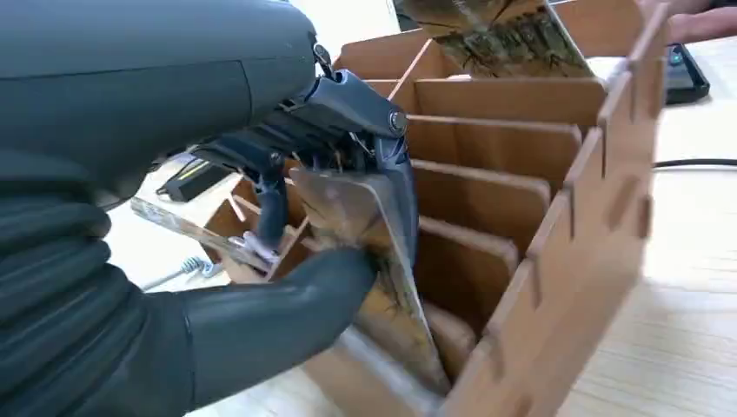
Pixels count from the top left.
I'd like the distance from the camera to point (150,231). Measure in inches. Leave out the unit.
16.5
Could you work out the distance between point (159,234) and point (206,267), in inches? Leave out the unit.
5.6
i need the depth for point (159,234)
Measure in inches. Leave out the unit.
15.8
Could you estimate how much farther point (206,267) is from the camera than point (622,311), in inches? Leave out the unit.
5.1
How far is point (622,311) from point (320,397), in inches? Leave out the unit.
5.8
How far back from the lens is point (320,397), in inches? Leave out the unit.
6.9
